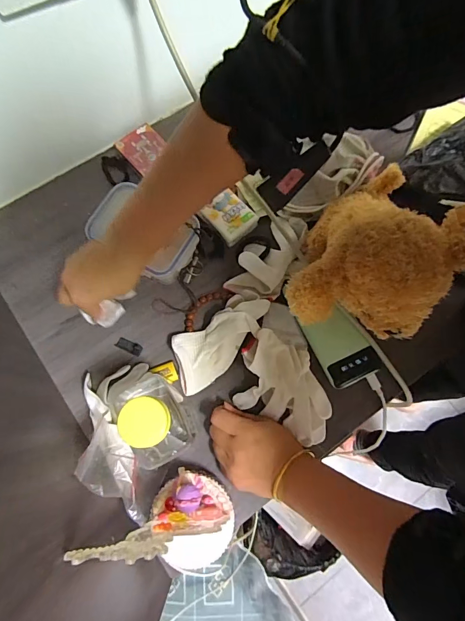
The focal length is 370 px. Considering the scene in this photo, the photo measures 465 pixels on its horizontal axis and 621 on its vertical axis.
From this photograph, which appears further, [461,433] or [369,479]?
[369,479]

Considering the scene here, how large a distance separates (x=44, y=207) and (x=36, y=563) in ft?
1.424

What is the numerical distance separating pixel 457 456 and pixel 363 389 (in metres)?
0.379

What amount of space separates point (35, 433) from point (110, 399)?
0.330 feet

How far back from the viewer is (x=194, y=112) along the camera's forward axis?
1.017 feet

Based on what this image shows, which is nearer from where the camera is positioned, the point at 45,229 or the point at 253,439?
the point at 253,439

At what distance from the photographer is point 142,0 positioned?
16.10 inches

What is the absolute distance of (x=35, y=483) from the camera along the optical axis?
0.924 feet

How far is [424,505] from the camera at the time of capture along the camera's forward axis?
1110 mm

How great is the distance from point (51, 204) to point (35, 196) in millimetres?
26

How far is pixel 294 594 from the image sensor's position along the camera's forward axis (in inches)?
43.10

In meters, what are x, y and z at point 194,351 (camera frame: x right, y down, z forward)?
(-0.046, 0.050, 0.449)

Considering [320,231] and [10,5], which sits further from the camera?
[320,231]

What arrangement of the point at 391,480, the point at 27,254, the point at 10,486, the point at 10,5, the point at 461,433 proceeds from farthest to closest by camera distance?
the point at 391,480 > the point at 461,433 > the point at 27,254 > the point at 10,5 > the point at 10,486

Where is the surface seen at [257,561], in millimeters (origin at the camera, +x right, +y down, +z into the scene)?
(58, 570, 843)

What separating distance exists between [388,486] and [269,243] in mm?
1015

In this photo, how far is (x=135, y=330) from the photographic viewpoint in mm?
472

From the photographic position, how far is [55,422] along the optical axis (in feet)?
1.270

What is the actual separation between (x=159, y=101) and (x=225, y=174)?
30.3 cm

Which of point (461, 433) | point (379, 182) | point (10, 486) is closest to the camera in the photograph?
point (10, 486)

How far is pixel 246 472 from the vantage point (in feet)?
1.287

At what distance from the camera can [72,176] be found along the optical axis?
541mm

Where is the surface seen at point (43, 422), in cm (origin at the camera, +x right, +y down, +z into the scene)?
(-18.5, 10.9, 36.4)
